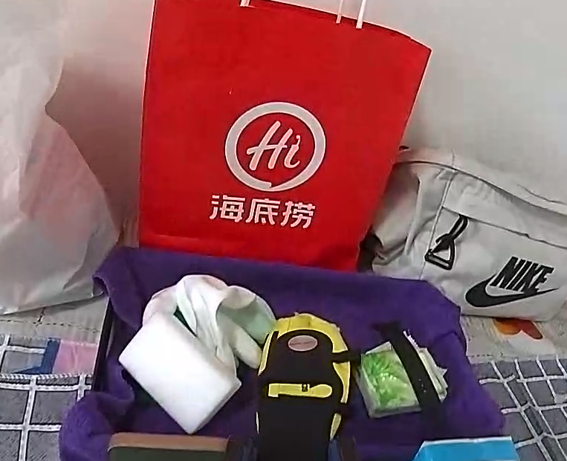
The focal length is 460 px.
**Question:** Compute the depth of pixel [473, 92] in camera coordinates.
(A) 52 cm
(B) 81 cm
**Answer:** A

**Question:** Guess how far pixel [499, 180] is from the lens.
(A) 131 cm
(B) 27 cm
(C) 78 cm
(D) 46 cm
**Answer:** D

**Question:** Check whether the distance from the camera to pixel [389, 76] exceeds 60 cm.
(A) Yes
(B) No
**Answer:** B

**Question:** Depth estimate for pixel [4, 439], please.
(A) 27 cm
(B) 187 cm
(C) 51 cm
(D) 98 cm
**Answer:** A

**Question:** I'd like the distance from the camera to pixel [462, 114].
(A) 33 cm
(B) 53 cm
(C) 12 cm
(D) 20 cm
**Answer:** B

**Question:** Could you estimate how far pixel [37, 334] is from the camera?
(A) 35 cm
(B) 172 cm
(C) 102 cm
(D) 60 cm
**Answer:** A

